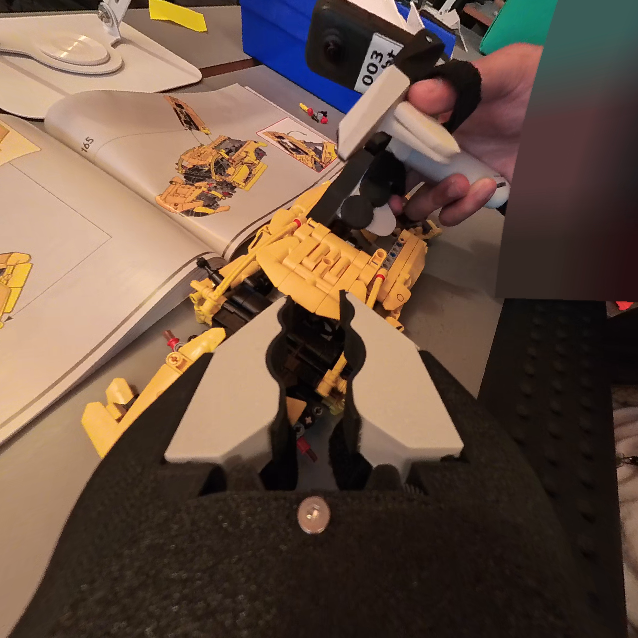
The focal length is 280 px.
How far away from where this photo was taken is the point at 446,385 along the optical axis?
0.266 ft

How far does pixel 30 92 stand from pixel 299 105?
0.971 feet

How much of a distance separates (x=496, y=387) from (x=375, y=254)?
6.02 inches

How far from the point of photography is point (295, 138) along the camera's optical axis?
35.5 cm

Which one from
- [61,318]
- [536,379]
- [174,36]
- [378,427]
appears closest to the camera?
[378,427]

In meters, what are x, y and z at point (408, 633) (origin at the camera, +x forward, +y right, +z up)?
(0.037, 0.012, -0.043)

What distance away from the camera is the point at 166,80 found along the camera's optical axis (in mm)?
334

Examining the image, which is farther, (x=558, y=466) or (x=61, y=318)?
(x=558, y=466)

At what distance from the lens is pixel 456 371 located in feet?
0.782

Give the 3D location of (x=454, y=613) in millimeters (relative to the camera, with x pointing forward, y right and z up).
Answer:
(39, 19, -42)

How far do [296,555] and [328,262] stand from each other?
0.143 m

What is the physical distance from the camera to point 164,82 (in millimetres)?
332

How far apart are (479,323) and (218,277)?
25.0 centimetres

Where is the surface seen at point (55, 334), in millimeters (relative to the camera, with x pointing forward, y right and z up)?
(160, -151, -9)

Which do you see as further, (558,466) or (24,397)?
(558,466)

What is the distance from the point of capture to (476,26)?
2.054m

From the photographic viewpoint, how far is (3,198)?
18.1cm

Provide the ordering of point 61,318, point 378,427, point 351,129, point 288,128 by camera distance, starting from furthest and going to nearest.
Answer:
point 288,128
point 61,318
point 351,129
point 378,427

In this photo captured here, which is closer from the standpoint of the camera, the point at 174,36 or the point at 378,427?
the point at 378,427

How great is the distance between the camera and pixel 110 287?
0.572ft

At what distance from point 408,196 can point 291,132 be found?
176mm

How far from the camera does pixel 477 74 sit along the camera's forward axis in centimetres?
16.3

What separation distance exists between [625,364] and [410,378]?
328 mm
